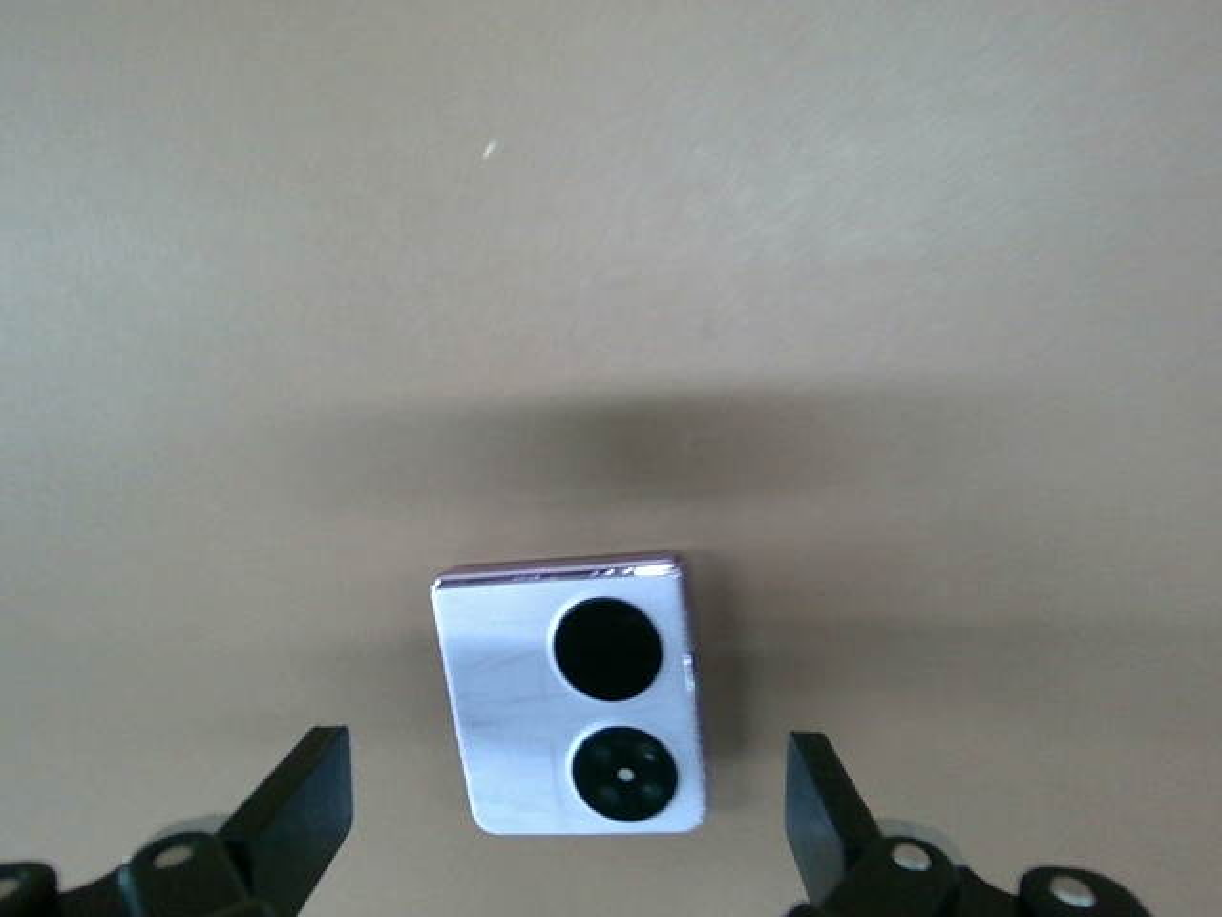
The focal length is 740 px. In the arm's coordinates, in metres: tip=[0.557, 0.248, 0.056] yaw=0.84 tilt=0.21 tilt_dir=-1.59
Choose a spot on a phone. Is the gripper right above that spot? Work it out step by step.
Phone: at (503, 698)
Going straight down, the gripper lands at: (606, 650)
Error right in the image ≈ -0.031 m
Error up in the image ≈ -0.016 m
Image right, in the arm's axes = (cos(yaw), sin(yaw)) = (cos(0.84), sin(0.84)) = (0.667, 0.745)
Image up, in the arm's axes = (-sin(yaw), cos(yaw)) = (-0.745, 0.667)
Move = error right × image right + error up × image up = -0.031 × (0.667, 0.745) + (-0.016) × (-0.745, 0.667) = (-0.009, -0.034) m
Target = tip + move = (0.557, 0.248) + (-0.009, -0.034) = (0.548, 0.214) m
Distance to move = √((-0.009)² + (-0.034)²) = 0.035 m
Lined up (within 0.02 m)? 0.035 ≥ 0.02, so no
